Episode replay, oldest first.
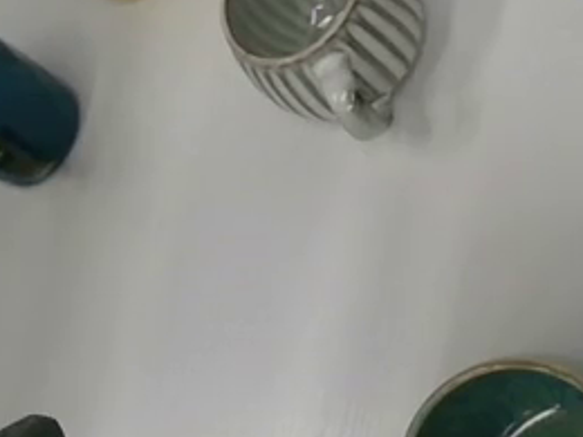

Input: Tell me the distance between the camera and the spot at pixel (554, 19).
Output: 45.7 cm
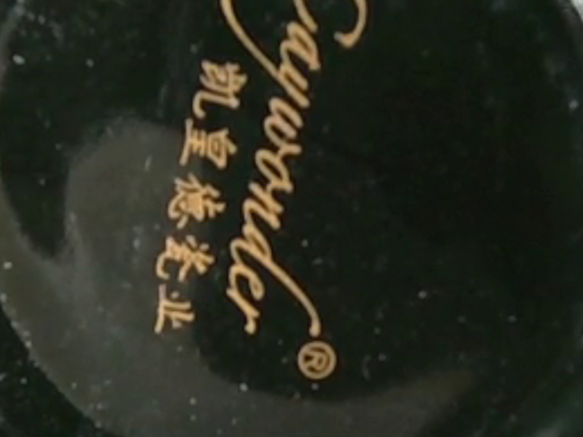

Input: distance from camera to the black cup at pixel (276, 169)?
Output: 8.3 cm
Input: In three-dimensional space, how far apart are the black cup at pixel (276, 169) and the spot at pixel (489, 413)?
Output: 3.0 cm
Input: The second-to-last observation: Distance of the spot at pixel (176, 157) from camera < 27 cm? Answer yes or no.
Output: no
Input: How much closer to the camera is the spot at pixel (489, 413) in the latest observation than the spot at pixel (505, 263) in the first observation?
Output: 35.0 cm
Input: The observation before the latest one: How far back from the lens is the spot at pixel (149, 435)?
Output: 50.8 cm
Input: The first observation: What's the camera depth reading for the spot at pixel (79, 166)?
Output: 61.0 cm
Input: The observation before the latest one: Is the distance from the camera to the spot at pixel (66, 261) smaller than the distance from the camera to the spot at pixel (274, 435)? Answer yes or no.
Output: no
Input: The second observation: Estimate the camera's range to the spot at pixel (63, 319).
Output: 8.3 cm
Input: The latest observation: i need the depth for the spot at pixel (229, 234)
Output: 8.3 cm
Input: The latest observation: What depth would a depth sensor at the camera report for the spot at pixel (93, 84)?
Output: 8.3 cm
